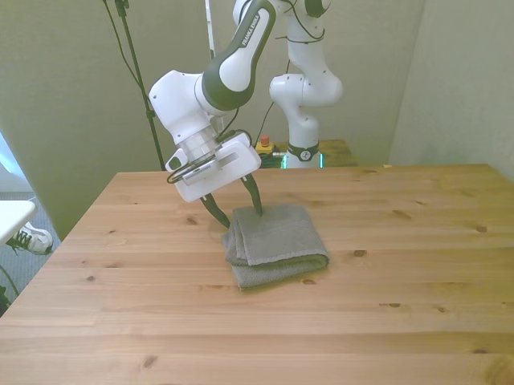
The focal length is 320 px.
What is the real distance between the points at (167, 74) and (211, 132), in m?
0.137
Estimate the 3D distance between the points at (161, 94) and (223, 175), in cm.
20.0
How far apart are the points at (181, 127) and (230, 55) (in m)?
0.165
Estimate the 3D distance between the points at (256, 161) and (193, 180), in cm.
15.0
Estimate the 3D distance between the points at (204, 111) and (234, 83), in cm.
11.9
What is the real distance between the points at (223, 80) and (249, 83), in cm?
5.2
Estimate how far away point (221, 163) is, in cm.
66.8
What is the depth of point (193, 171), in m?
0.686
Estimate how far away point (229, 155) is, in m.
0.657
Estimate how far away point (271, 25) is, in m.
0.644
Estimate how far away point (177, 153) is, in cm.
65.8
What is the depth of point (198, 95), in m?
0.637
